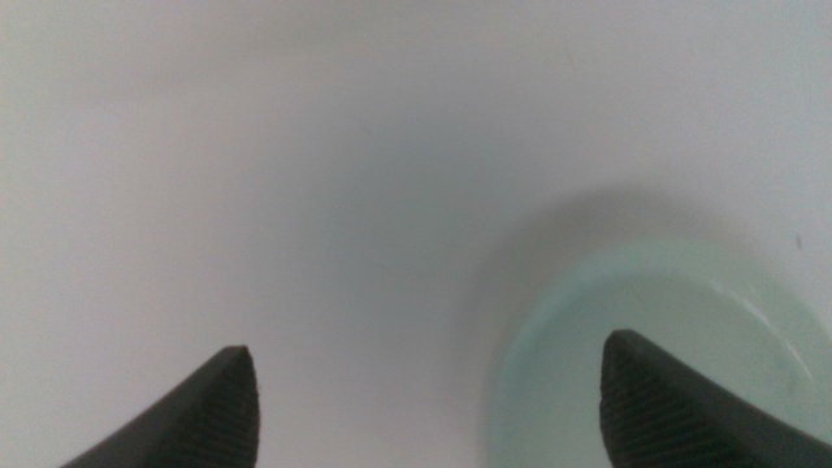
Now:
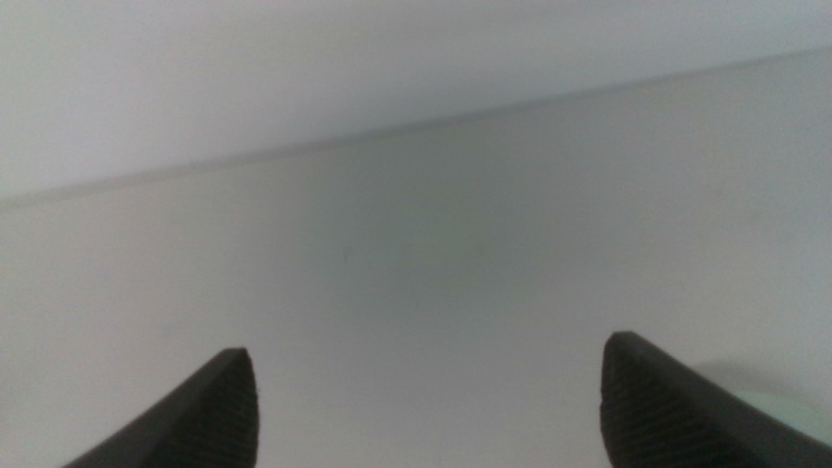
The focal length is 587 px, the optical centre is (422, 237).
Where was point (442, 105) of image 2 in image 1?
out of view
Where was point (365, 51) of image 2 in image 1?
out of view
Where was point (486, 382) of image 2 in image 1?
[262, 237]
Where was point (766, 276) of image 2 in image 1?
[692, 51]
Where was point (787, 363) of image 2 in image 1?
[706, 181]
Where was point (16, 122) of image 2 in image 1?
out of view
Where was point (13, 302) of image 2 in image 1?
out of view
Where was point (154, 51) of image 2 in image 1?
out of view
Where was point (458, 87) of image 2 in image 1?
out of view
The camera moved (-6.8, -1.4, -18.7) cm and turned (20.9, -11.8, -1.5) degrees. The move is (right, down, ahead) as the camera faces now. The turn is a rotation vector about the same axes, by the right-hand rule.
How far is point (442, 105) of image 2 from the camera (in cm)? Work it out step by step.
In image 1: out of view, so can't triangulate
Depth ≈ 58.7 cm
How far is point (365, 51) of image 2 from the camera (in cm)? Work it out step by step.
In image 1: out of view, so can't triangulate
Depth ≈ 51.8 cm
